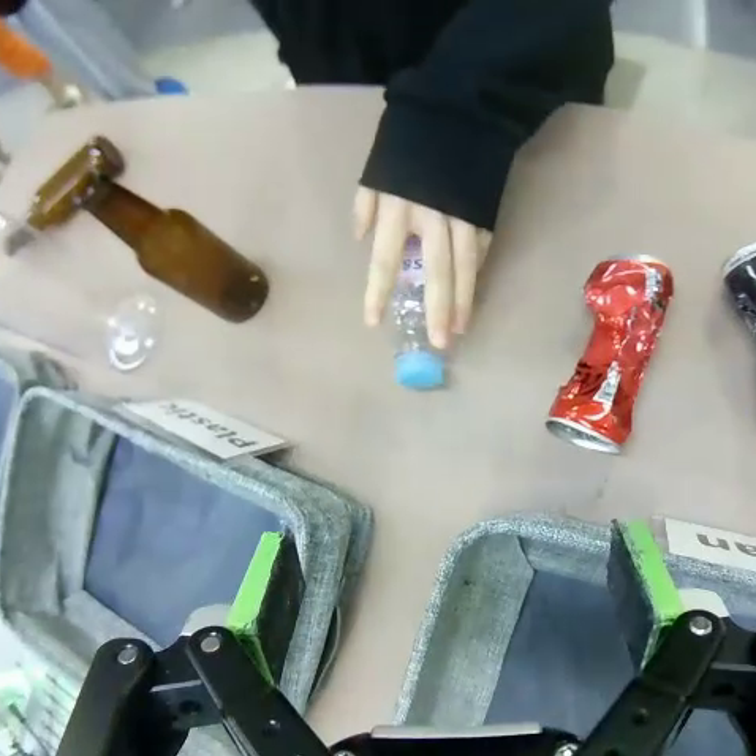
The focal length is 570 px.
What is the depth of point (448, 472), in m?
0.394
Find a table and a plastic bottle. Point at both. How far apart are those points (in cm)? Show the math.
Table: pixel (677, 174), depth ≈ 39.5 cm
Plastic bottle: pixel (412, 332), depth ≈ 41.1 cm
Offset in the image plane ≈ 23.9 cm
Depth offset = 41.1 - 39.5 = 1.6 cm
Distance = √(offset in the image plane² + depth offset²) = √(23.9² + 1.6²) = 24.0 cm
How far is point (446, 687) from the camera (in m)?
0.344
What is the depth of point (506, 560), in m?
0.352
